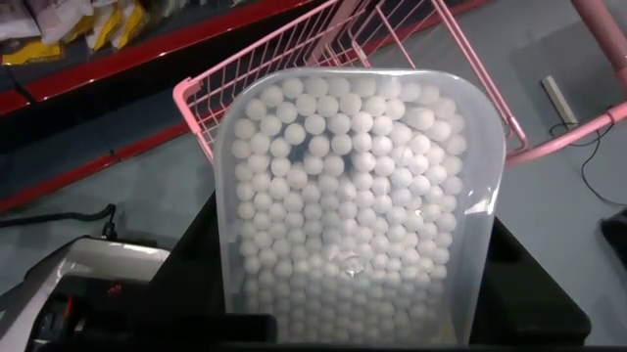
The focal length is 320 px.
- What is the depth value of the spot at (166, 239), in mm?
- 1143 mm
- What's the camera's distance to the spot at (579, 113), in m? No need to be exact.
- 1.55 m
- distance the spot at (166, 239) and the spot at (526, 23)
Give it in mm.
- 1848 mm
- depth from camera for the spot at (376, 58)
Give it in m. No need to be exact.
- 1.34 m
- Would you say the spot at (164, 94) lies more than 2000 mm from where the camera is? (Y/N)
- N
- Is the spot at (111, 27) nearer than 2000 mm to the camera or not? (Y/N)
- Y
